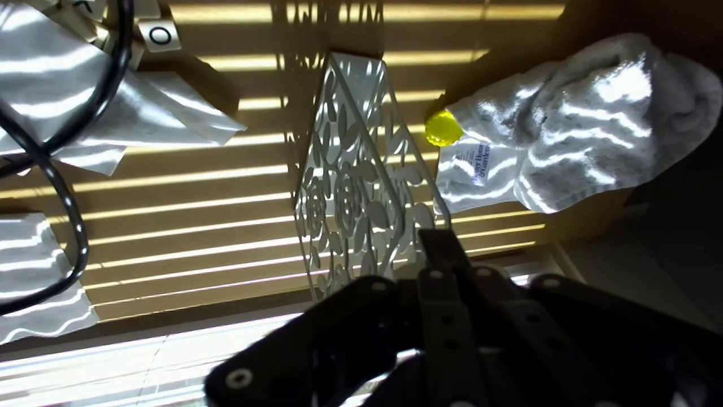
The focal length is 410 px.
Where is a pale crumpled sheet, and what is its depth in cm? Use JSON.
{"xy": [169, 112], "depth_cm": 26.6}
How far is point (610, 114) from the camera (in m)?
0.32
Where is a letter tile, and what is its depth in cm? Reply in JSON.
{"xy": [160, 35], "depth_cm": 24.4}
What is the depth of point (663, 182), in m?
0.54
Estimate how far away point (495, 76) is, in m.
0.33
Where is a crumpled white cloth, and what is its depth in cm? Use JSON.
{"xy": [587, 124], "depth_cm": 33.2}
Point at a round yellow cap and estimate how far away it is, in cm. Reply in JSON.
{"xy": [443, 129], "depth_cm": 34.1}
